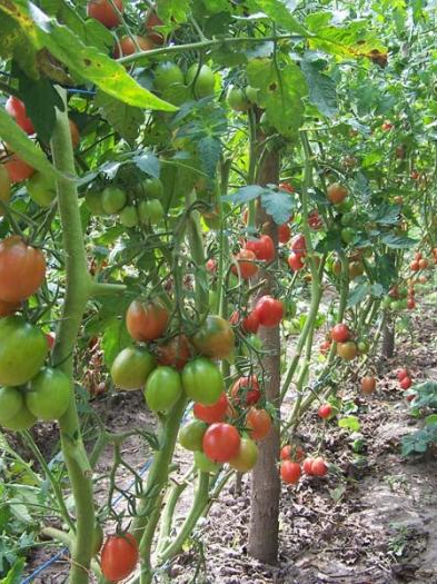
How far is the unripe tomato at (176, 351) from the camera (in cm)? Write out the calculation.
Endpoints: (156, 352), (192, 352)
True size: about 5.1 cm
Apparent size = 192 - 156 = 36 px
Focal length: about 660 px
Depth = focal length * true size / apparent size = 660 * 5.1 / 36 = 93.5 cm
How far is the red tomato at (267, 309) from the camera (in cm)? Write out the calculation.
Endpoints: (268, 295), (268, 327)
True size: about 7.2 cm
Apparent size = 327 - 295 = 32 px
Depth = focal length * true size / apparent size = 660 * 7.2 / 32 = 148.5 cm
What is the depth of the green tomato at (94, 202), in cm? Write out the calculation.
Endpoints: (91, 189), (96, 215)
True size: about 4.0 cm
Apparent size = sqrt((96 - 91)^2 + (215 - 189)^2) = 26 px
Depth = focal length * true size / apparent size = 660 * 4.0 / 26 = 101.5 cm
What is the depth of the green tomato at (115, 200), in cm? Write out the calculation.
Endpoints: (113, 186), (113, 214)
True size: about 4.2 cm
Apparent size = 214 - 186 = 28 px
Depth = focal length * true size / apparent size = 660 * 4.2 / 28 = 99.0 cm
